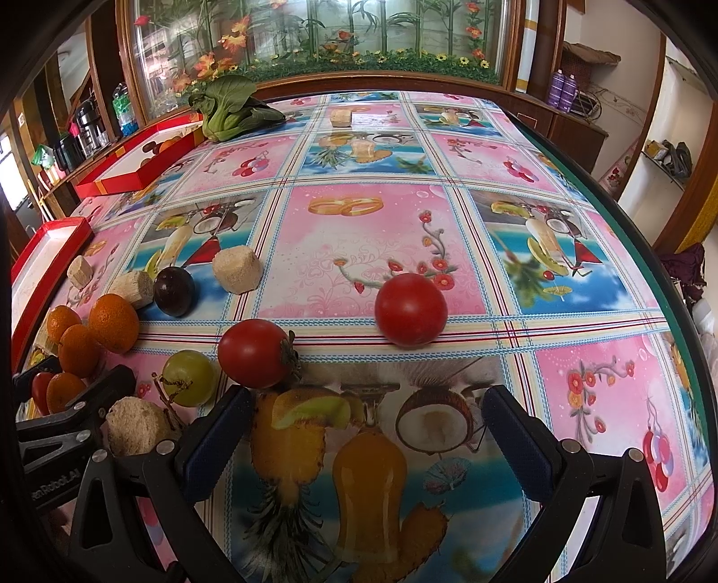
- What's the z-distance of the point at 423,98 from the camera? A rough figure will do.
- Approximately 0.39 m.
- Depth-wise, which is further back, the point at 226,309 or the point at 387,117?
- My answer is the point at 387,117.
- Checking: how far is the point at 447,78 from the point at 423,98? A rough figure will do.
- Roughly 0.82 m.
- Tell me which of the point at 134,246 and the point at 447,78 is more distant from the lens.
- The point at 447,78 is more distant.
